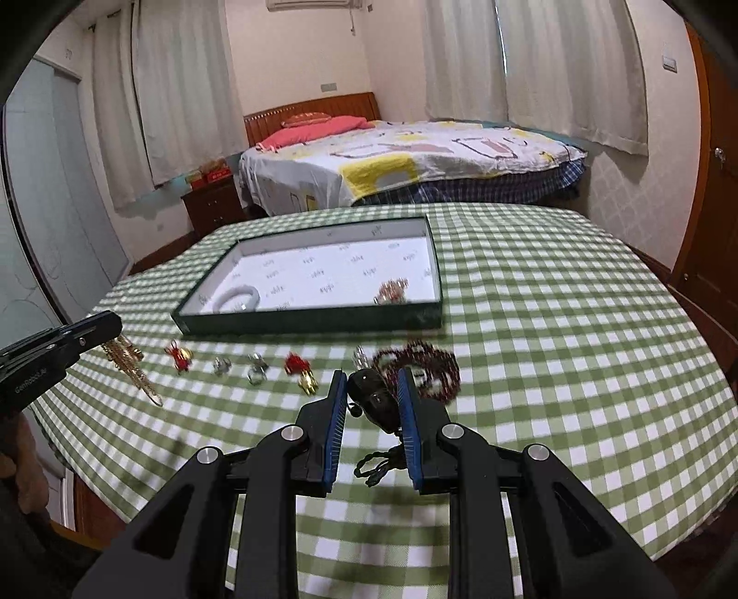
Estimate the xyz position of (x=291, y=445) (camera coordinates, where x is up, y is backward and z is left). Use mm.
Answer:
(-39, -72, 23)

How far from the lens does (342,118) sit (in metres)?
2.03

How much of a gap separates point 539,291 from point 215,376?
0.37m

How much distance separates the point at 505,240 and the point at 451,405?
29.5 centimetres

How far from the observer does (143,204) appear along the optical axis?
1.78 m

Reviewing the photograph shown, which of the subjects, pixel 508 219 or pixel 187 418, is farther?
pixel 508 219

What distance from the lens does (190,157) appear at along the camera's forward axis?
1.78 metres

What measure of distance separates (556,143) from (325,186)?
1.29 metres

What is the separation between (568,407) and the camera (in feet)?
0.58

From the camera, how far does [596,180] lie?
1108 millimetres

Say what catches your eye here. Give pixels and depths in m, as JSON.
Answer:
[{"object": "black pendant", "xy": [374, 399], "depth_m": 0.116}, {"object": "checked cloth", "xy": [554, 323], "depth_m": 0.249}]

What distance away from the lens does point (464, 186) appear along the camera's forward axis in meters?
0.81

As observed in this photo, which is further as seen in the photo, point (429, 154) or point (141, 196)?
point (141, 196)

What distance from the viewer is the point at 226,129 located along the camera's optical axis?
1830mm

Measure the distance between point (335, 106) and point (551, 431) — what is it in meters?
3.02

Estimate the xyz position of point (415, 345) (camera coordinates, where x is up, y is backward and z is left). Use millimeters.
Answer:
(-32, -243, -37)

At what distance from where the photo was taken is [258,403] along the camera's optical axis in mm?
228

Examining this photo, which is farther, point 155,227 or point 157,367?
point 155,227
